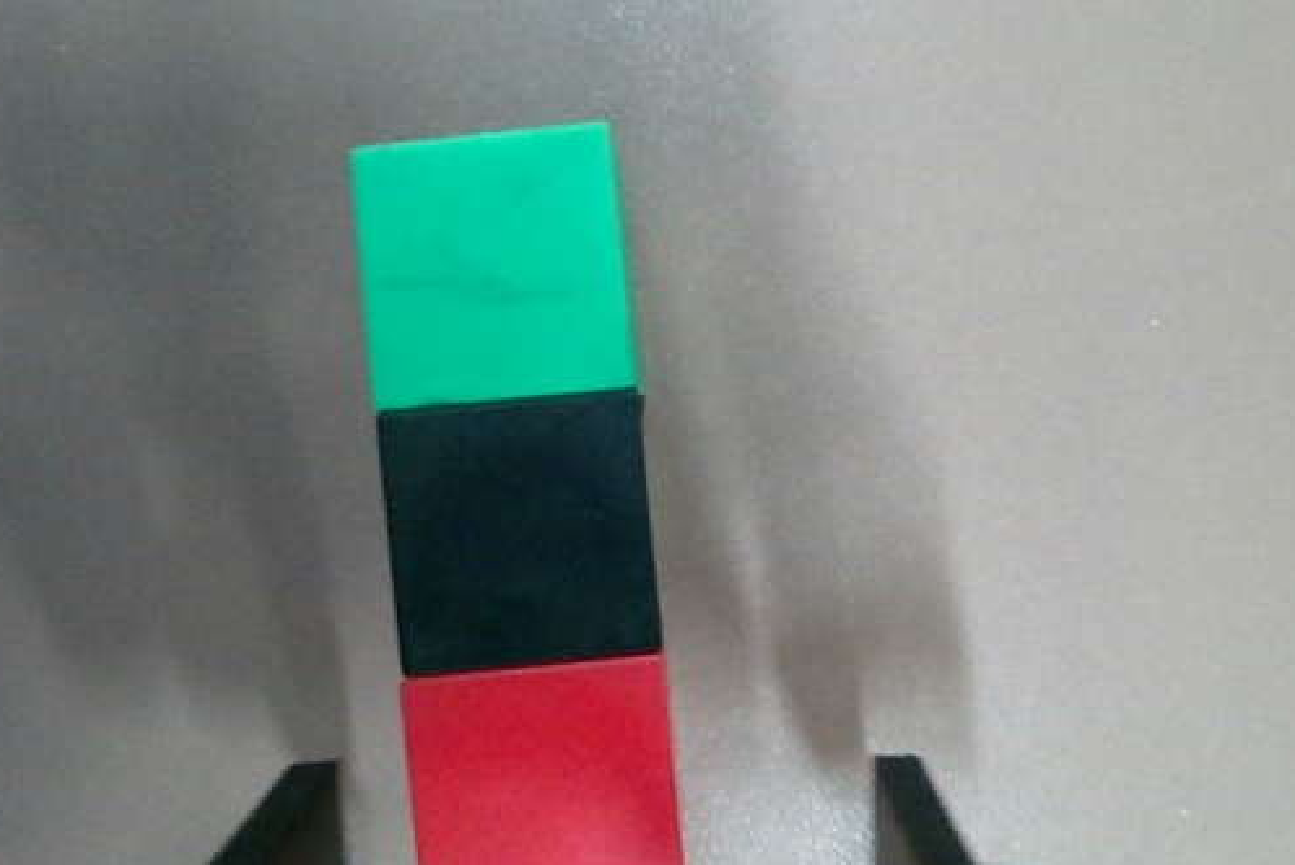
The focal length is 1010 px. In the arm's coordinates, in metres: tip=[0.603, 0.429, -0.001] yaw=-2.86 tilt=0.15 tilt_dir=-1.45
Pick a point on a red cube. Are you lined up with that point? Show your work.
Red cube: pixel (546, 793)
Going straight down, the gripper lands at: (607, 785)
Error right in the image: about -0.006 m
Error up in the image: about 0.011 m
Image right, in the arm's axes = (cos(yaw), sin(yaw)) = (cos(-2.86), sin(-2.86)) = (-0.961, -0.278)
Image up, in the arm's axes = (-sin(yaw), cos(yaw)) = (0.278, -0.961)
Move = error right * image right + error up * image up = -0.006 * (-0.961, -0.278) + 0.011 * (0.278, -0.961) = (0.009, -0.009) m
Goal = tip + move = (0.603, 0.429) + (0.009, -0.009) = (0.612, 0.420) m
Length of the move = sqrt(0.009^2 + (-0.009)^2) = 0.013 m
Lined up (within 0.02 m)? 0.013 < 0.02, so yes
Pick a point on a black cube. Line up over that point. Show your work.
Black cube: pixel (520, 526)
Going straight down, the gripper lands at: (607, 785)
Error right in the image: about -0.010 m
Error up in the image: about 0.045 m
Image right, in the arm's axes = (cos(yaw), sin(yaw)) = (cos(-2.86), sin(-2.86)) = (-0.961, -0.278)
Image up, in the arm's axes = (-sin(yaw), cos(yaw)) = (0.278, -0.961)
Move = error right * image right + error up * image up = -0.010 * (-0.961, -0.278) + 0.045 * (0.278, -0.961) = (0.022, -0.040) m
Goal = tip + move = (0.603, 0.429) + (0.022, -0.040) = (0.625, 0.389) m
Length of the move = sqrt(0.022^2 + (-0.040)^2) = 0.046 m
Lined up already (within 0.02 m)? 0.046 >= 0.02, so no
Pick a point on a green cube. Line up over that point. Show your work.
Green cube: pixel (486, 258)
Going straight down, the gripper lands at: (607, 785)
Error right in the image: about -0.013 m
Error up in the image: about 0.080 m
Image right, in the arm's axes = (cos(yaw), sin(yaw)) = (cos(-2.86), sin(-2.86)) = (-0.961, -0.278)
Image up, in the arm's axes = (-sin(yaw), cos(yaw)) = (0.278, -0.961)
Move = error right * image right + error up * image up = -0.013 * (-0.961, -0.278) + 0.080 * (0.278, -0.961) = (0.035, -0.073) m
Goal = tip + move = (0.603, 0.429) + (0.035, -0.073) = (0.638, 0.356) m
Length of the move = sqrt(0.035^2 + (-0.073)^2) = 0.081 m
Lined up already (within 0.02 m)? 0.081 >= 0.02, so no
